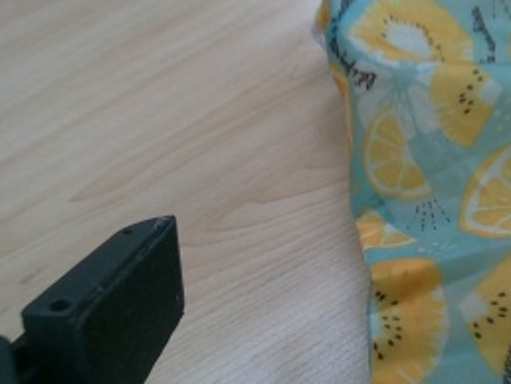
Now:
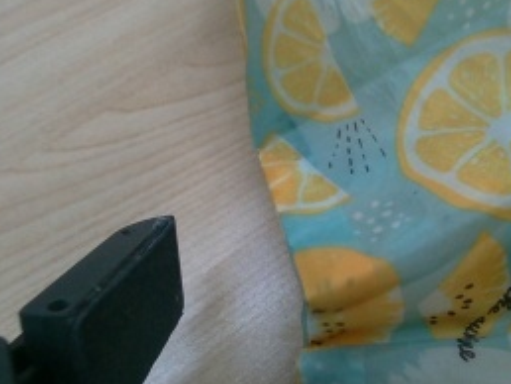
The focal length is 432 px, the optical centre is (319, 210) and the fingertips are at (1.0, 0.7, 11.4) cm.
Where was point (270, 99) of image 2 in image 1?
[366, 184]
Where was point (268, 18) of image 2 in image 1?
[367, 129]
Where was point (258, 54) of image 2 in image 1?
[359, 153]
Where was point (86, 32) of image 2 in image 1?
[234, 143]
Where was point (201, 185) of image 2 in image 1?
[315, 258]
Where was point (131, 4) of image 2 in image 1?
[266, 122]
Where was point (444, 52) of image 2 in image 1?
[496, 151]
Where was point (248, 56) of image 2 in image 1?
[352, 154]
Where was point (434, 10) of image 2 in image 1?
[486, 124]
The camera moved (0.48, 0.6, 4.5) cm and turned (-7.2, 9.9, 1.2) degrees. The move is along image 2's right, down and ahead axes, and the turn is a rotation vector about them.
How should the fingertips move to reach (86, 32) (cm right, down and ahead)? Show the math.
Same point in image 1: (234, 143)
Lens distortion: small
With the camera's turn undone = (234, 143) rotated by (7.2, -9.9, -1.2) degrees = (147, 84)
Disparity in x = 147 - 86 = 61 px
Pixels from centre = 147 - 319 = -172 px
Depth = (focal length * move right - pixels from centre * move ahead) / disparity = (432 * 0.48 - (-172) * 4.5) / 61 = (207.36 - (-774)) / 61 = 981.36 / 61 = 16.1 cm
Right of the camera = (x - centre x) * depth / focal length = (86 - 319) * 16.1 / 432 = -8.7 cm
Down from the camera = (y - centre y) * depth / focal length = (32 - 210) * 16.1 / 432 = -6.6 cm
From the fingertips = (right, down, depth) - fingertips = (-8.7, -6.6, 16.1) - (1.0, 0.7, 11.4) = (-9.7, -7.3, 4.7) cm
Between the fingers? no
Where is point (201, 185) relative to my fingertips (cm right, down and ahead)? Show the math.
Same point in image 1: (315, 258)
Lens distortion: small
With the camera's turn undone = (315, 258) rotated by (7.2, -9.9, -1.2) degrees = (240, 205)
Disparity in x = 240 - 201 = 39 px
Pixels from centre = 240 - 319 = -79 px
Depth = (focal length * move right - pixels from centre * move ahead) / disparity = (432 * 0.48 - (-79) * 4.5) / 39 = (207.36 - (-355.5)) / 39 = 562.86 / 39 = 14.4 cm
Right of the camera = (x - centre x) * depth / focal length = (201 - 319) * 14.4 / 432 = -3.9 cm
Down from the camera = (y - centre y) * depth / focal length = (185 - 210) * 14.4 / 432 = -0.8 cm
From the fingertips = (right, down, depth) - fingertips = (-3.9, -0.8, 14.4) - (1.0, 0.7, 11.4) = (-4.9, -1.5, 3.0) cm
Between the fingers? no
